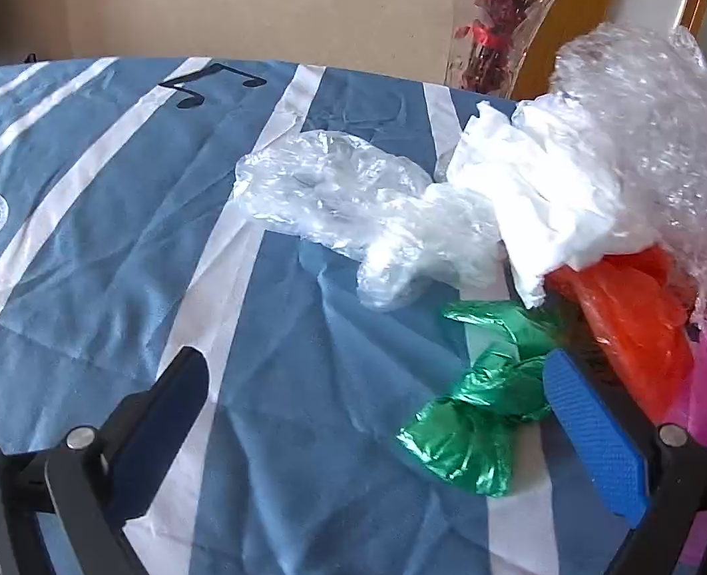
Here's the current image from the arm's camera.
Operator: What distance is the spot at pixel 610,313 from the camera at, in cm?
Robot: 14.7 centimeters, roughly.
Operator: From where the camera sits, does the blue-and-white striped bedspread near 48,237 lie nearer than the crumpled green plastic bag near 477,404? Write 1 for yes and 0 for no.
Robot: 0
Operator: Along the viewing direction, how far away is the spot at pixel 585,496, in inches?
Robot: Approximately 5.2 inches.
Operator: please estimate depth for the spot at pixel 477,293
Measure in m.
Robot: It's 0.200 meters away.
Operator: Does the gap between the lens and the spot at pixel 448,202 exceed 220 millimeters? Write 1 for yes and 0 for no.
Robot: 0
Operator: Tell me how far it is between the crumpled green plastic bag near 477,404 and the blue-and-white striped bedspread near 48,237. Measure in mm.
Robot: The distance is about 237 millimeters.
